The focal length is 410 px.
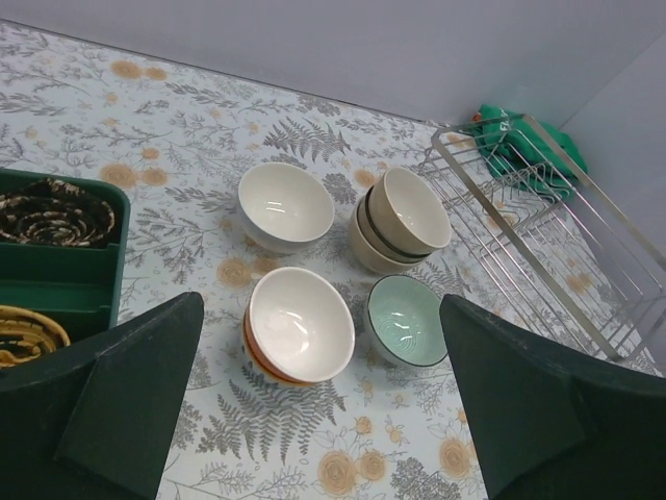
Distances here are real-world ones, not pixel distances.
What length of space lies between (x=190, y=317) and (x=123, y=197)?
0.28m

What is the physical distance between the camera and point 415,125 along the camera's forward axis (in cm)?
80.5

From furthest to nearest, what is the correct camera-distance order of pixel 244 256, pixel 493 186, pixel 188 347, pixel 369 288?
pixel 493 186
pixel 369 288
pixel 244 256
pixel 188 347

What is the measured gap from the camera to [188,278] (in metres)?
0.45

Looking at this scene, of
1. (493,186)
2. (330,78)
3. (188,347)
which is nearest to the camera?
(188,347)

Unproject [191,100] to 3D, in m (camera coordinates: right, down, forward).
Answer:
(-0.195, -0.225, 0.597)

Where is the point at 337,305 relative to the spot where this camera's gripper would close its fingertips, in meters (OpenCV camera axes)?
(0.015, 0.036, 0.280)

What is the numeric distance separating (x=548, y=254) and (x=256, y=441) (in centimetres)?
62.4

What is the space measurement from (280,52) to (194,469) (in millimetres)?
616

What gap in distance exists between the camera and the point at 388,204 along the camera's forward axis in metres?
0.46

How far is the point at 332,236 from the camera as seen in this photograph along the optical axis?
56.1cm

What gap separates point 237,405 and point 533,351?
0.35 meters

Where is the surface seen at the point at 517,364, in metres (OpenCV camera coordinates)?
(0.044, 0.025, 0.092)

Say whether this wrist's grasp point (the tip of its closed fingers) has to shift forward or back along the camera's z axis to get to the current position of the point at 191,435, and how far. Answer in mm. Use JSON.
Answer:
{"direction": "forward", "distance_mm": 217}

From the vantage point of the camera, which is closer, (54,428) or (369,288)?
(54,428)

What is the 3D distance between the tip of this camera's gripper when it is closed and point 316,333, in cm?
29.2

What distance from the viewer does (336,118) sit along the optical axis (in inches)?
28.07

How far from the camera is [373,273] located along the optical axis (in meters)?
0.56

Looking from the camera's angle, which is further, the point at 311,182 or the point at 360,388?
the point at 311,182

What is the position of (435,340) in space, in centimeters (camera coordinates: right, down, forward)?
(13.0, 10.1, 47.8)

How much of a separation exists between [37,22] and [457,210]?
2.269 feet

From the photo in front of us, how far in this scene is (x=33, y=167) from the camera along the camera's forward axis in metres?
0.45

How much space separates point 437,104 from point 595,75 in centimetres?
33.2

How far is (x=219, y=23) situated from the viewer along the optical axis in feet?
2.03

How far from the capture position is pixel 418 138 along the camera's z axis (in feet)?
2.58

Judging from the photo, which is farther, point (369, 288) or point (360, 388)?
point (369, 288)

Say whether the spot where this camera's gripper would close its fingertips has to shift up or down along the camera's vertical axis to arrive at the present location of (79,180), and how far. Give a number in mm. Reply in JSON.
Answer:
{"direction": "up", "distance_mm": 84}
